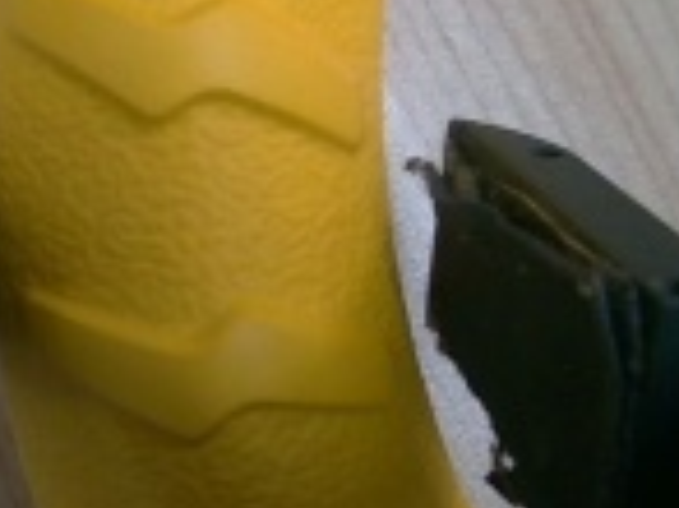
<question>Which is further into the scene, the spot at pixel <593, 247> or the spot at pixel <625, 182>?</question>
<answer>spot at pixel <625, 182></answer>
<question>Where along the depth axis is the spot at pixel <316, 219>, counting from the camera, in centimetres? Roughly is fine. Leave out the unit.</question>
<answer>8</answer>
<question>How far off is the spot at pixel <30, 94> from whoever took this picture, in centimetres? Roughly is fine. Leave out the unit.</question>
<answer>8</answer>
